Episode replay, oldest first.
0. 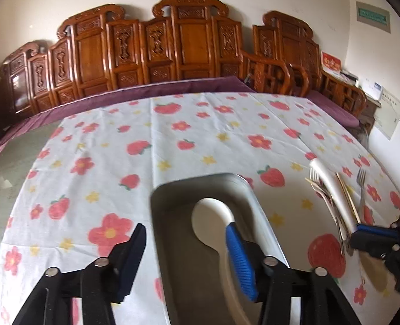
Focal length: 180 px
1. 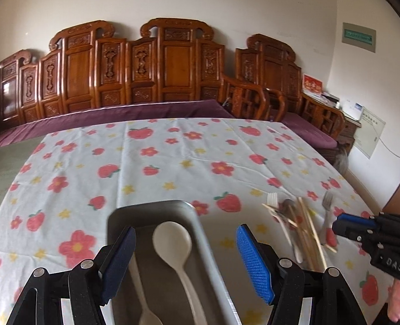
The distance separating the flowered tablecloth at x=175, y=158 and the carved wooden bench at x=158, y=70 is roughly 94.3 cm.
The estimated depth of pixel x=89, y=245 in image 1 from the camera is 21.6 cm.
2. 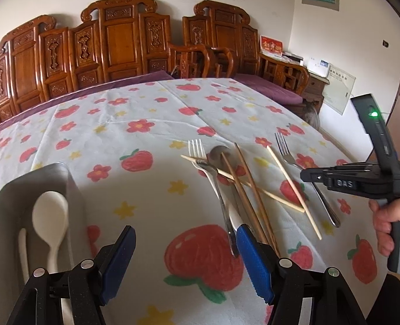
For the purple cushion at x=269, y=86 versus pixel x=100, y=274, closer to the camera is pixel x=100, y=274.
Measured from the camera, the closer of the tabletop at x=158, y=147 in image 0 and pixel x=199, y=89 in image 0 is the tabletop at x=158, y=147 in image 0.
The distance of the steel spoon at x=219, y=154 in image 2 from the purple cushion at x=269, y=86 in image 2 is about 109.7 cm.
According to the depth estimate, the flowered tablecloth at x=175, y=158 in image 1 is 43.2 cm from the camera.
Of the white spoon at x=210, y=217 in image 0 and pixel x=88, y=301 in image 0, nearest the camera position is pixel x=88, y=301 in image 0.
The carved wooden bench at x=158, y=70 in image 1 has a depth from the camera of 110.2 cm.
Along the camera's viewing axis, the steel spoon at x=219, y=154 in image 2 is 26.4 cm out.
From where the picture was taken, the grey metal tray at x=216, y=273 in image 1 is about 17.1 cm away.
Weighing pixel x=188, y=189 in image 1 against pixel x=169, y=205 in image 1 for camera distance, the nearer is pixel x=169, y=205 in image 1.
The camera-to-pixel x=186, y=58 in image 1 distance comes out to 112.3 cm.
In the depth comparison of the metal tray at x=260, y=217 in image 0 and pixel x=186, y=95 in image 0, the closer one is the metal tray at x=260, y=217 in image 0.
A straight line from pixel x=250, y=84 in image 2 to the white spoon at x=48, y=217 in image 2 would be 114.2 cm long.
